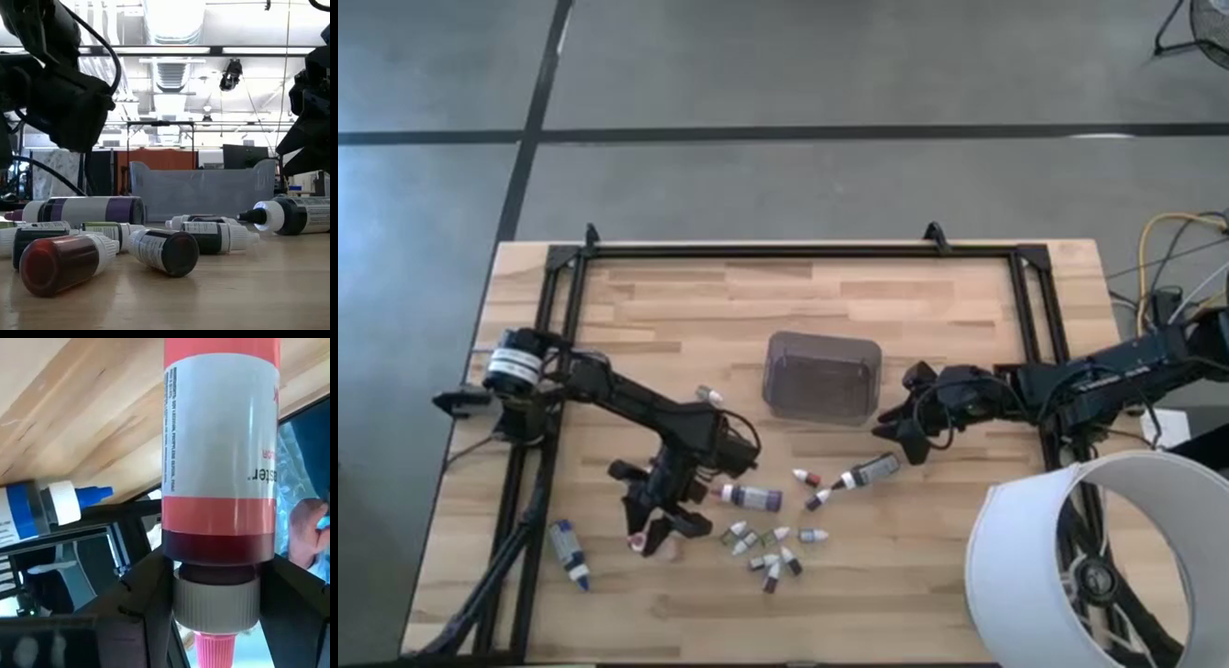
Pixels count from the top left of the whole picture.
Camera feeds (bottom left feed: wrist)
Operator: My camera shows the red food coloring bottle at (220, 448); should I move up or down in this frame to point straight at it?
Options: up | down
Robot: up
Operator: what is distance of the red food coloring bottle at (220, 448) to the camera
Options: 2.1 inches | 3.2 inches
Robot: 3.2 inches
